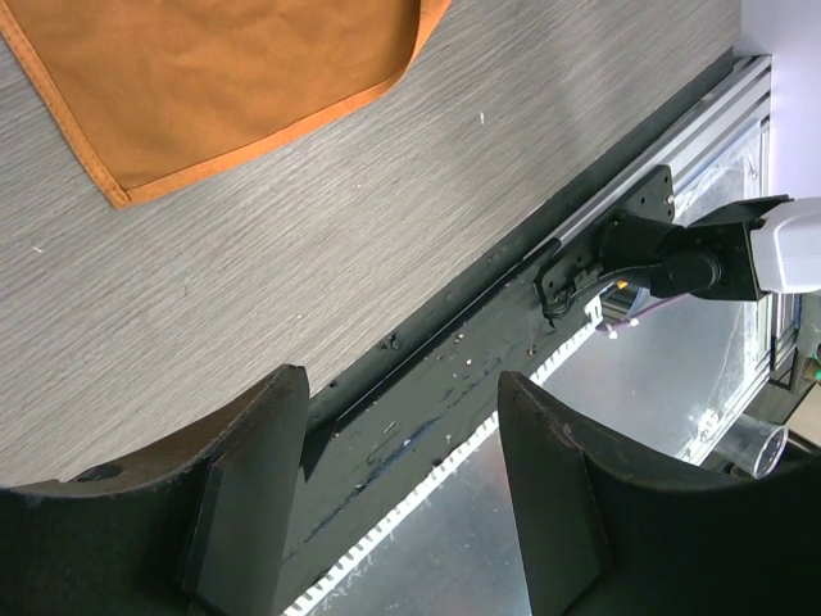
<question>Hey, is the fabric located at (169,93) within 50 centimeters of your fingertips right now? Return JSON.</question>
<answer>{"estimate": true}</answer>
